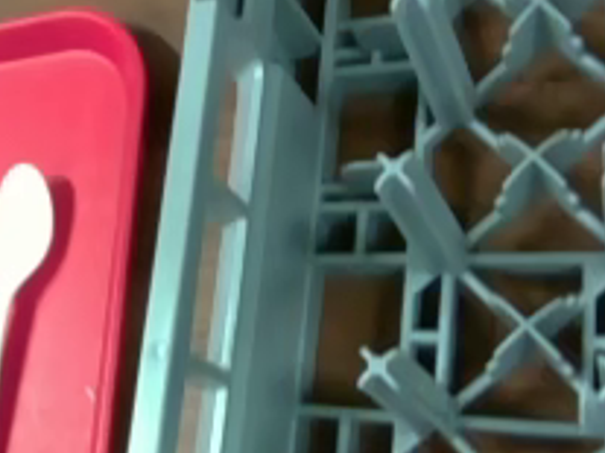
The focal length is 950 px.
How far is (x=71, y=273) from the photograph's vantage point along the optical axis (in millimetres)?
381

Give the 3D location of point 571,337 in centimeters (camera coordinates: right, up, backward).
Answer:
(7.8, -3.4, -30.9)

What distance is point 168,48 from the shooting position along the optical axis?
40.6 centimetres

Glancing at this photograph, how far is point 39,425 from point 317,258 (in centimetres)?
12.9

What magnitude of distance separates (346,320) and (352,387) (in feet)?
0.076

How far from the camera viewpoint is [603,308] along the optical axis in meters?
0.308

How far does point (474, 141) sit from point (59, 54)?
189 millimetres

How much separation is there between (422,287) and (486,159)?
0.050m

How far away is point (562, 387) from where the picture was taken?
0.305 m

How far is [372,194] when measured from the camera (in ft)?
1.123

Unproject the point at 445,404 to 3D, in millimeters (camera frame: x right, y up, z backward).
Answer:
(40, -52, -289)

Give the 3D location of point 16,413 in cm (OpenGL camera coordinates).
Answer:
(-11.5, -7.6, -36.7)

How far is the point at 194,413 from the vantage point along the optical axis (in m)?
0.274

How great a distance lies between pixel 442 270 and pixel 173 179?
0.097 metres

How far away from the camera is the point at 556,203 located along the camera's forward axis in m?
0.323

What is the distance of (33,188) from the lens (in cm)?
38.9

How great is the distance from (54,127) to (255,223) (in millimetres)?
151

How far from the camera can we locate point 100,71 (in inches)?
16.18
